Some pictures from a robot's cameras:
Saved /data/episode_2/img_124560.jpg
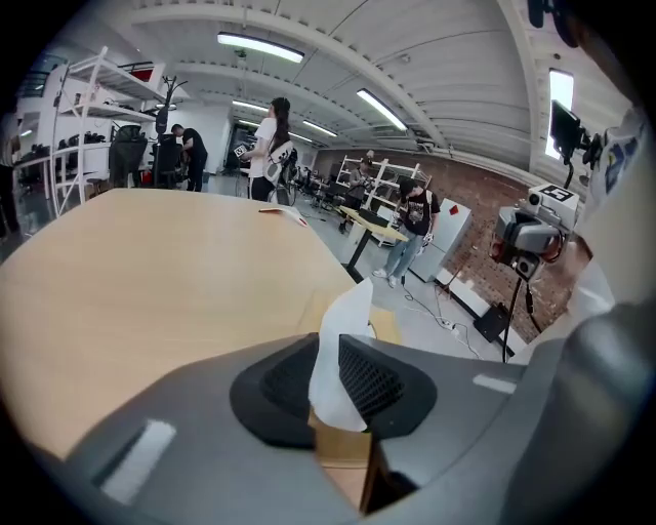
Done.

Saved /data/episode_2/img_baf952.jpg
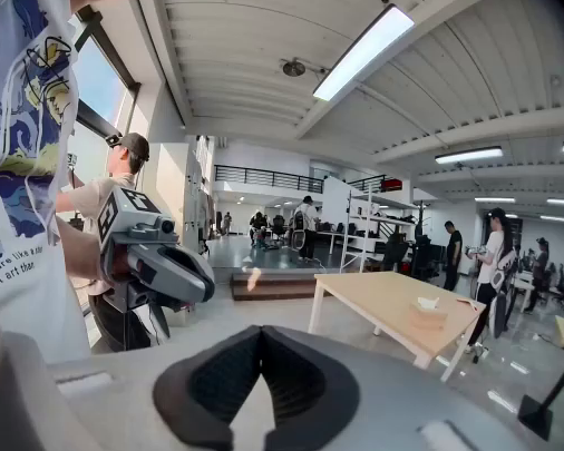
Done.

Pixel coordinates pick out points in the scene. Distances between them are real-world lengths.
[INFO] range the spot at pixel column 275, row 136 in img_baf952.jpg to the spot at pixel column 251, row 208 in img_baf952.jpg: 3.3 metres
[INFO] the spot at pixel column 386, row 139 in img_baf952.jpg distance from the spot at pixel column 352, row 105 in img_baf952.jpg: 1.0 metres
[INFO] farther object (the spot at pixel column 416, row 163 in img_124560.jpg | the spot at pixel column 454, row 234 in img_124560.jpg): the spot at pixel column 416, row 163 in img_124560.jpg
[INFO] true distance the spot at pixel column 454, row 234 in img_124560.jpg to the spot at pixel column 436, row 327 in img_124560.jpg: 1.3 metres
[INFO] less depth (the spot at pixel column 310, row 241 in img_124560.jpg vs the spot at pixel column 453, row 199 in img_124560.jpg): the spot at pixel column 310, row 241 in img_124560.jpg
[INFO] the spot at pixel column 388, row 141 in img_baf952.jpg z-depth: 2.4 metres
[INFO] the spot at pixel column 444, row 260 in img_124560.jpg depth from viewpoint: 2.1 metres
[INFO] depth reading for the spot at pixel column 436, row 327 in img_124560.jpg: 1.3 metres
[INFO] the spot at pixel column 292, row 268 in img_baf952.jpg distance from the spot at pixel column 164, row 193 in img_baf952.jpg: 2.1 metres
